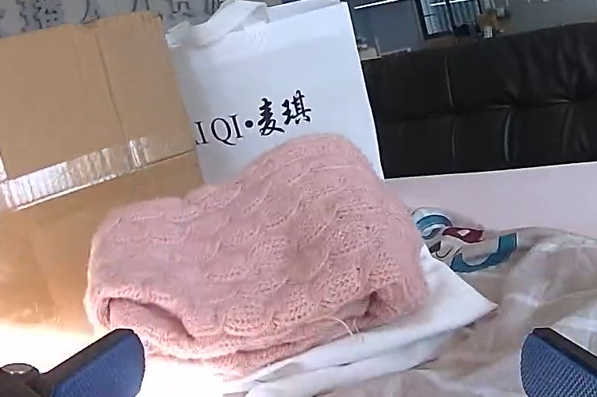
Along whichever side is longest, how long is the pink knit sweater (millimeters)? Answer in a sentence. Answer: Lengthwise, the pink knit sweater comes in at around 184 mm.
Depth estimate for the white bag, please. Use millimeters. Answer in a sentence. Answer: Relative to the camera, the white bag sits at a depth of 627 mm.
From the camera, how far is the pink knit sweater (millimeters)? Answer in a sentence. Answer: The distance between the camera and the pink knit sweater comes out to 327 mm.
